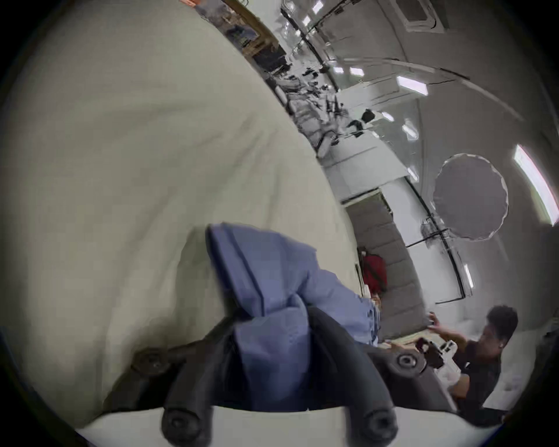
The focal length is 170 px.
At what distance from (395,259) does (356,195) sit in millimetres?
2086

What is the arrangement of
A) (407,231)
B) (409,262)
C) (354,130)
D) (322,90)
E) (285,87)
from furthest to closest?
(407,231)
(322,90)
(285,87)
(354,130)
(409,262)

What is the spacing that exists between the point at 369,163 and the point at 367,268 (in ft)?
9.082

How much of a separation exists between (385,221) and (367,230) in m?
0.161

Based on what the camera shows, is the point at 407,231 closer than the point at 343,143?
No

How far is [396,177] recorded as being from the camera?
7.881 ft

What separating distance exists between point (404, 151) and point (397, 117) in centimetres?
197.7

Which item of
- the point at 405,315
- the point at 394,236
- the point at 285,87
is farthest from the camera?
the point at 285,87

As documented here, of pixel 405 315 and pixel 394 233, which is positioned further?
pixel 394 233

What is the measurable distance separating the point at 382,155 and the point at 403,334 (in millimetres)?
3225

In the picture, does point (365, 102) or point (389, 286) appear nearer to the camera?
point (389, 286)

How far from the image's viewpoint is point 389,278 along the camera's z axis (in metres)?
0.879

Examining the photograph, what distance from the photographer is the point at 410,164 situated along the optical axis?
670.6 centimetres

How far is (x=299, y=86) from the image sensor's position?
270.7 centimetres

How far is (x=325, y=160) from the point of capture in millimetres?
3644

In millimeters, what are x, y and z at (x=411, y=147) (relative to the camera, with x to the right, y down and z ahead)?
(6578, -3815, 5991)

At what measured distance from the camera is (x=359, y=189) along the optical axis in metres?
2.766

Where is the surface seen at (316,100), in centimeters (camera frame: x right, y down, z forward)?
(97.6, -328.1, 353.3)

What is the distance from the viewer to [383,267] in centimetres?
87.1

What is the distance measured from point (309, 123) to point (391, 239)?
4.048 meters

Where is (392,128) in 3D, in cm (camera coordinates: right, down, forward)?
(567.3, -480.2, 615.5)

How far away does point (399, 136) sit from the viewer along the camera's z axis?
245.67 inches

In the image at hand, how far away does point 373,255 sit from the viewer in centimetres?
95.9
